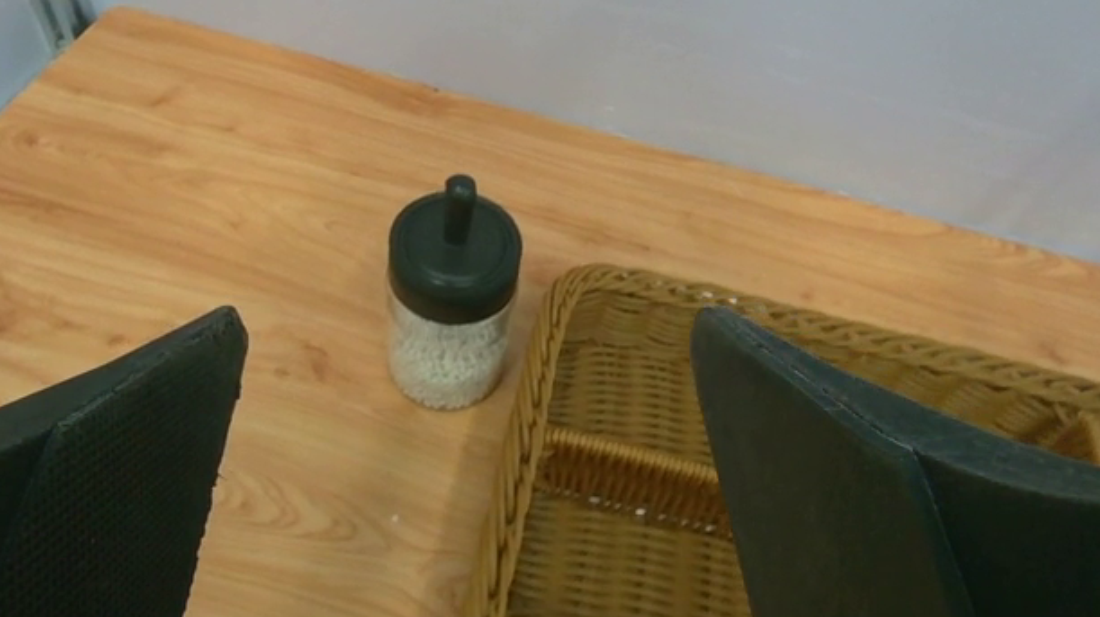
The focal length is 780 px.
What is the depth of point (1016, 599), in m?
0.063
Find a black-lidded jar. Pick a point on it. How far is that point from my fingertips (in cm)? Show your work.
Where the fingertips would meet: at (469, 317), depth ≈ 14.9 cm
Black-lidded jar: at (456, 240), depth ≈ 34.9 cm
Forward = object depth − fingertip depth = 34.9 − 14.9 = 20.0 cm
Right of the fingertips ≈ -0.7 cm
Down from the fingertips ≈ -0.9 cm
Straight-line distance = √(forward² + right² + down²) = √(20.0² + (-0.7)² + (-0.9)²) = 20.0 cm
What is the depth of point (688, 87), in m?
0.516
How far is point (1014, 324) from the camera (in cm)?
48.1
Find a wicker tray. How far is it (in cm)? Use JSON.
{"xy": [609, 567], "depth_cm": 36.6}
